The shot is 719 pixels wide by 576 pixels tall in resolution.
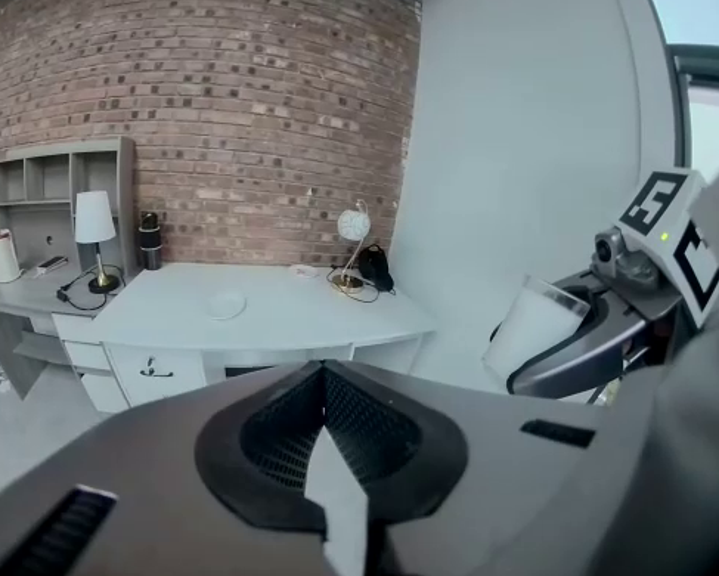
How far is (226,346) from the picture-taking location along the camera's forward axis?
1.711 feet

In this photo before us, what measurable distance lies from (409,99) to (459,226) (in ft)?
2.608

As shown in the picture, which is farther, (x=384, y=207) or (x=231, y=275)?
(x=384, y=207)

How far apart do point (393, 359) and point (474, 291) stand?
47.7 centimetres

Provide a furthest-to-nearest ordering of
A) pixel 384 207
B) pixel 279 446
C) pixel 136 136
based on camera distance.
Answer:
pixel 384 207 > pixel 136 136 > pixel 279 446

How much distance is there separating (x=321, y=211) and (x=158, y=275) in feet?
2.682

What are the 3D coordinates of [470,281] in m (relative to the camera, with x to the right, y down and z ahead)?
(0.429, -0.019, 0.842)

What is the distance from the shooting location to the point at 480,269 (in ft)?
2.618

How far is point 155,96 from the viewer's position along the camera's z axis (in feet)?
1.588

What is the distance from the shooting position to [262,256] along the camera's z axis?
3.384 feet

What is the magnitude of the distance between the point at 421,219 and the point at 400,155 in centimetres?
39.5

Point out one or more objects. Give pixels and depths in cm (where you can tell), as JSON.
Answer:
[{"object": "cup", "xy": [532, 322]}, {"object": "small dish", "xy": [223, 307], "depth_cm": 65.3}]

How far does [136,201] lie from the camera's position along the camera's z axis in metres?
0.647

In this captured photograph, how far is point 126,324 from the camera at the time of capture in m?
0.435

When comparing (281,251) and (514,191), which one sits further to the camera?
(281,251)

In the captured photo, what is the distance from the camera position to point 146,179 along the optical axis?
2.069 ft

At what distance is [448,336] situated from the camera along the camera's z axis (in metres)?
0.937

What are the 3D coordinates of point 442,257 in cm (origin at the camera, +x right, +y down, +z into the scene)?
(36.7, -12.7, 96.8)
